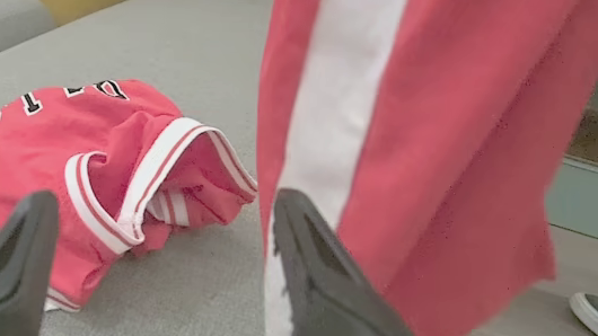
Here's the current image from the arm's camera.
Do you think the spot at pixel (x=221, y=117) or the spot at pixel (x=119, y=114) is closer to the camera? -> The spot at pixel (x=119, y=114).
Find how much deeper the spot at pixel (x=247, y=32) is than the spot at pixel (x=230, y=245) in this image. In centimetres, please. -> Around 54.5 cm.
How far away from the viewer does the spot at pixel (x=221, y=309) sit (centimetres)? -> Around 37.9 cm.
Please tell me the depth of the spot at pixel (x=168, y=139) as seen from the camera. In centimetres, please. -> Around 33.3 cm.
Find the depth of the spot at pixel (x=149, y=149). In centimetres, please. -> Around 33.5 cm.
